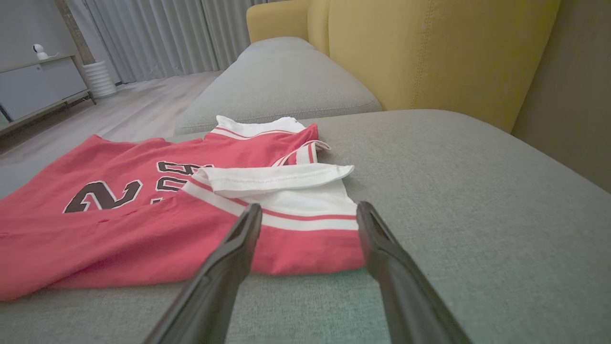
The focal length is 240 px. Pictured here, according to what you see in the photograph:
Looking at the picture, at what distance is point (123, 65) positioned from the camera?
315.8 cm

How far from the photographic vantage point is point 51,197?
0.245 meters

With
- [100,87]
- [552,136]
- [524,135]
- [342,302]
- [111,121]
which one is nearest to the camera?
[342,302]

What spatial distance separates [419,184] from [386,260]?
0.179 metres

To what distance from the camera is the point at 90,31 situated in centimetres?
278.9

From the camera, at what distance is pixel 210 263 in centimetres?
7.5

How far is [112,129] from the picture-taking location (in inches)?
66.28

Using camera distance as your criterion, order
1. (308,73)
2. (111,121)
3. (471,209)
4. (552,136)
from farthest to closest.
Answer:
(111,121) → (308,73) → (552,136) → (471,209)

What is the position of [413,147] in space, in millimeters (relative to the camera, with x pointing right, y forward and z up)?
(134, 291, 54)

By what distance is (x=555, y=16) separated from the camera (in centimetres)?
43.0

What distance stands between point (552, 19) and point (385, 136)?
0.479 metres

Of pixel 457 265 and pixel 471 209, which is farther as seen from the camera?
pixel 471 209

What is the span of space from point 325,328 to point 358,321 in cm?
2.0

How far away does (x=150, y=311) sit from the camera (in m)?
0.154

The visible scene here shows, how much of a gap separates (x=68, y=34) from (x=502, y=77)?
378.8cm

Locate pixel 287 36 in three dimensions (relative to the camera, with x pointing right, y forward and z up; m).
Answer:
(-0.189, 2.399, 1.595)

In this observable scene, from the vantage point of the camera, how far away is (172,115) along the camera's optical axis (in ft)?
5.881

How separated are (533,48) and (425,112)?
0.990ft

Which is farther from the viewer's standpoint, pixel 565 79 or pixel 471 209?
pixel 565 79

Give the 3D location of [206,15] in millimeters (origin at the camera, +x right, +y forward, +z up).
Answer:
(-1269, 2946, 2254)

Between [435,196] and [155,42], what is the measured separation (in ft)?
13.356

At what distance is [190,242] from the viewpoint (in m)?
0.176

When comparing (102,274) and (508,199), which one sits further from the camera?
(508,199)
